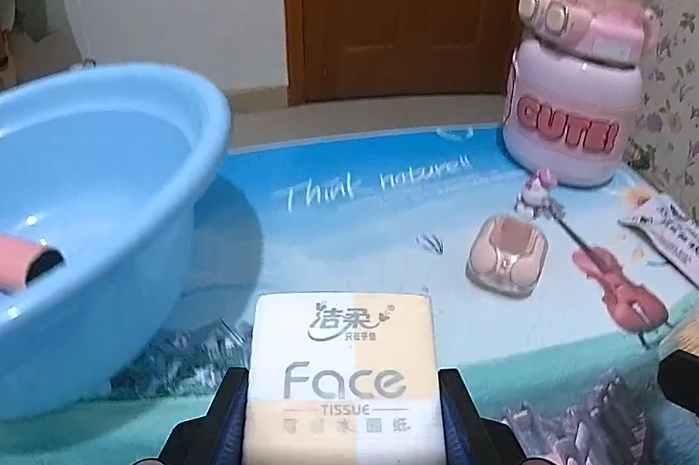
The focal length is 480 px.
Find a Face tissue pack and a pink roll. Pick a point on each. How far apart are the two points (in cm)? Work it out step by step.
Face tissue pack: pixel (342, 451), depth ≈ 9.6 cm
Pink roll: pixel (6, 263), depth ≈ 22.8 cm
Difference across the image ≈ 20.1 cm
Depth difference = 22.8 - 9.6 = 13.2 cm
Distance = sqrt(difference across the image^2 + depth difference^2) = sqrt(20.1^2 + 13.2^2) = 24.0 cm
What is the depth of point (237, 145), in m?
1.457
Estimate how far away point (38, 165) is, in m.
0.278
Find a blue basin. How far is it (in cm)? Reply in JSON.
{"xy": [97, 161], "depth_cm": 28.6}
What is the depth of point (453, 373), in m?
0.110
